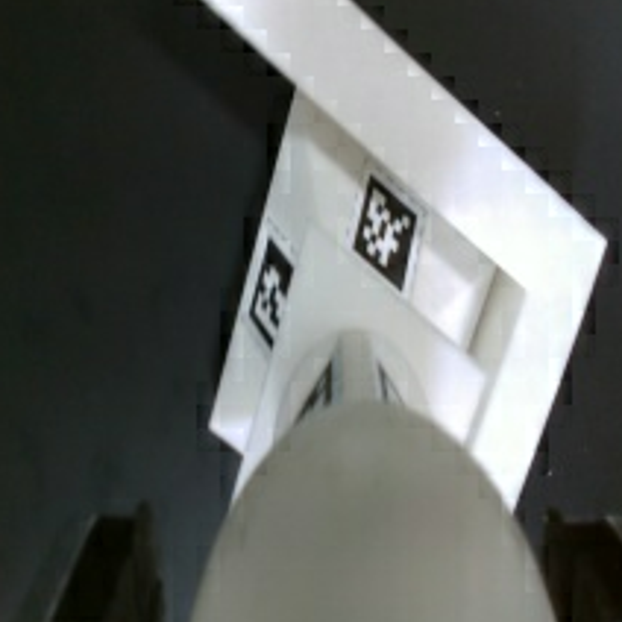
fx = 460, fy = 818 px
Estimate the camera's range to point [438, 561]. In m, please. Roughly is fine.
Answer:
Roughly 0.06 m.
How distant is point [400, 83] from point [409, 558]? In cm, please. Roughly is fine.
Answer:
Roughly 11 cm.
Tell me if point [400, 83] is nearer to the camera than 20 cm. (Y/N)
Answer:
Y.
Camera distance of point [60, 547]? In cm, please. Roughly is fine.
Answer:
Roughly 8 cm.
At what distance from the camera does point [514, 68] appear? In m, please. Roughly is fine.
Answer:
Roughly 0.18 m.
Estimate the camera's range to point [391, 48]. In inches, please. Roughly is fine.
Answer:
Roughly 6 in.
